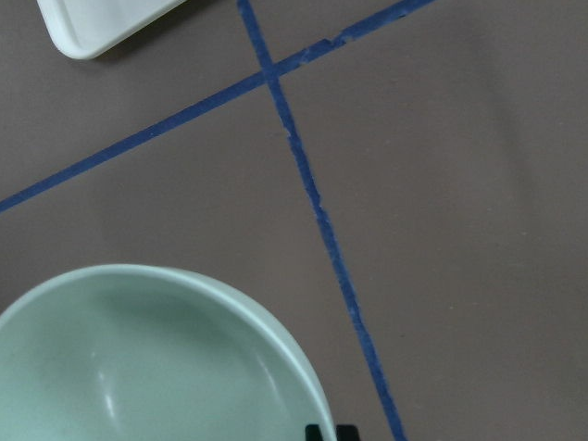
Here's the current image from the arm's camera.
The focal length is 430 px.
Distance of the point at column 569, row 172 from the lens? A rough figure will do. Tell me briefly. Roughly 10 inches.
Camera distance of the point at column 281, row 254? A rough figure will do. Tell me briefly. Roughly 13 inches.
Judging from the image, how far is the point at column 569, row 172 from the point at column 166, row 169? A rough figure will do. Tell me briefly. Best guess: 12 inches.
Depth to the point at column 166, row 169, please. A rough figure will do. Tell me briefly. The depth is 14 inches.
How far is the point at column 266, row 68 from me, looking through this camera? A rough figure will do. Tell me briefly. Somewhere near 12 inches.
Need the closer of the point at column 487, row 387 and the point at column 103, row 72 to the camera. Tell me briefly. The point at column 487, row 387.
